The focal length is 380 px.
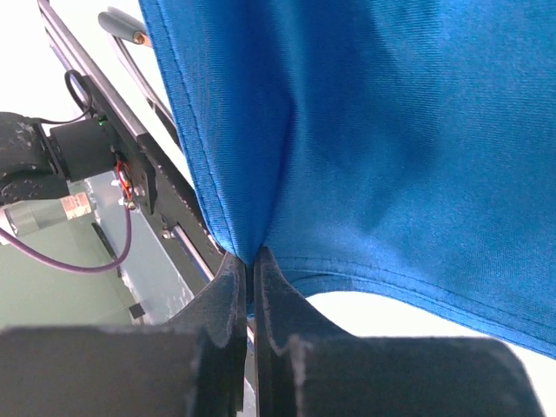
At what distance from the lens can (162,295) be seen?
1.782ft

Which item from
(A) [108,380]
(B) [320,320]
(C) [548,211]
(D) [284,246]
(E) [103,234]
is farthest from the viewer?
(E) [103,234]

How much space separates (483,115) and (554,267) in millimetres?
47

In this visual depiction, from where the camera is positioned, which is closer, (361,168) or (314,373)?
(314,373)

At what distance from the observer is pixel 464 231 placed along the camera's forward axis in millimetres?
126

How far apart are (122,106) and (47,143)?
87 millimetres

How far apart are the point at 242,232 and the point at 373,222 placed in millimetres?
55

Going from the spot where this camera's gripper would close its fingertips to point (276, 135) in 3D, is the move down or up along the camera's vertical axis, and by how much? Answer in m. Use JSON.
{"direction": "up", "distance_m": 0.045}

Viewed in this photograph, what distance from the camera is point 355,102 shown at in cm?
13.6

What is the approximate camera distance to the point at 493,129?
0.352ft

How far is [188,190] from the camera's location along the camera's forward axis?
0.325 m

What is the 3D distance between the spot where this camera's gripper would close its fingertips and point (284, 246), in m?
0.018

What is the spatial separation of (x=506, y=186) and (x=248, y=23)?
0.322 ft

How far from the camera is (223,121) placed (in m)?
0.124

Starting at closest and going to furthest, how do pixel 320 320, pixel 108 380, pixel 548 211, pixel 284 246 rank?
pixel 108 380 → pixel 320 320 → pixel 548 211 → pixel 284 246

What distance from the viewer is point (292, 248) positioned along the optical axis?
16.3cm

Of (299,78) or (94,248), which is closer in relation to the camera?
(299,78)

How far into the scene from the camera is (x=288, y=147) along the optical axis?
151mm

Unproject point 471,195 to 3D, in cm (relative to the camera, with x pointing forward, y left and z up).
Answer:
(11.9, -6.0, 0.4)

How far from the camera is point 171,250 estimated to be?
1.332 ft

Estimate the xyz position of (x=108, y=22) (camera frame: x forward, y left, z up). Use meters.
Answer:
(0.297, 0.139, 0.153)

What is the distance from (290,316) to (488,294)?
0.273 feet

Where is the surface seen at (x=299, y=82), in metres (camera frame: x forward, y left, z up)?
(0.143, -0.008, 0.048)

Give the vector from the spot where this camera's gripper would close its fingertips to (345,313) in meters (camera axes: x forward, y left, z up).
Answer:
(0.043, -0.045, -0.036)

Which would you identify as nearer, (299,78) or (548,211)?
(548,211)

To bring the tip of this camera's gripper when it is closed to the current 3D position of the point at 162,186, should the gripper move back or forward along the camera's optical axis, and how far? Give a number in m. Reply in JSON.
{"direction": "forward", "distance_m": 0.214}

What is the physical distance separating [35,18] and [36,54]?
58 mm
